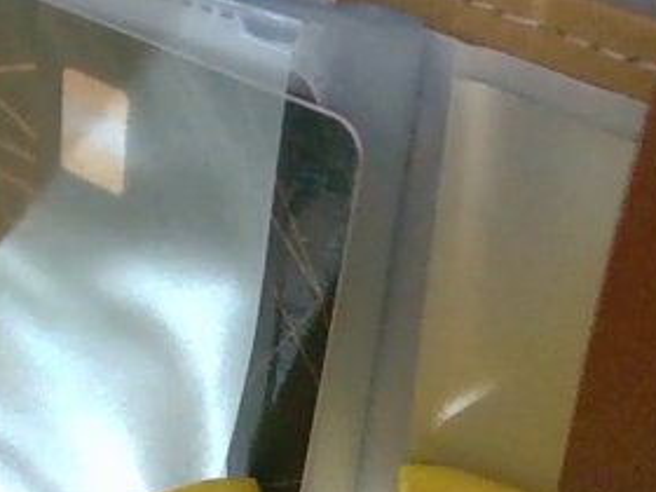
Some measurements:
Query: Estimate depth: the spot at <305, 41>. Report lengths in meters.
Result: 0.074 meters
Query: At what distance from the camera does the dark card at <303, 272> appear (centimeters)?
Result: 8.1 centimeters
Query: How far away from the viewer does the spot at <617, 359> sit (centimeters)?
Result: 7.6 centimeters
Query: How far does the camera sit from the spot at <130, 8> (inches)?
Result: 3.4 inches
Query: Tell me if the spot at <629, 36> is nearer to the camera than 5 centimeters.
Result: No
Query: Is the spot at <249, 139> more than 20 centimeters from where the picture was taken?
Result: No
